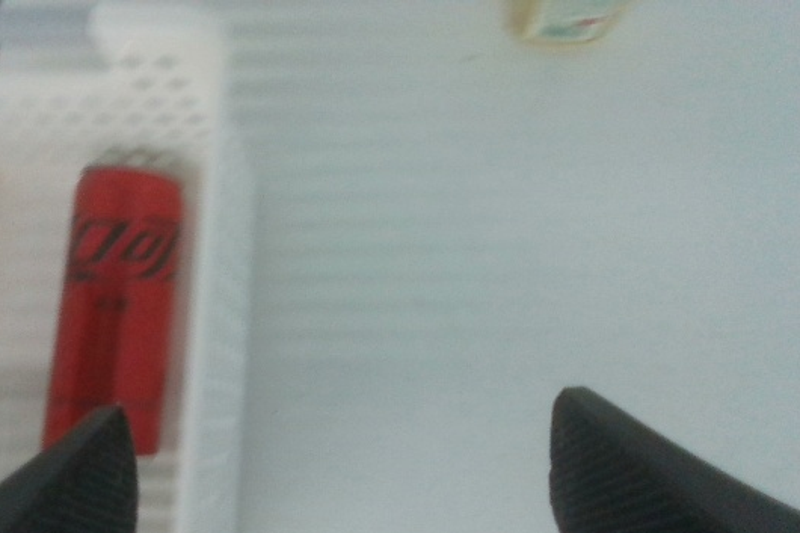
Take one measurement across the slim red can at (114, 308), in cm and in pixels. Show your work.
Real span: about 5.2 cm
Edges: (61, 302), (172, 316)
Span in pixels = sqrt((172 - 61)^2 + (316 - 302)^2) = 112 px
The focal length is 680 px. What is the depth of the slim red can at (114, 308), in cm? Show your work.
Depth = focal length * real span / span in pixels = 680 * 5.2 / 112 = 31.6 cm
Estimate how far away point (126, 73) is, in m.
0.29
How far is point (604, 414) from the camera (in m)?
0.10
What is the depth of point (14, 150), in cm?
37.1
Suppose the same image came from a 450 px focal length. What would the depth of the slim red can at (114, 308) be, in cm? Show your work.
Depth = focal length * real span / span in pixels = 450 * 5.2 / 112 = 20.9 cm
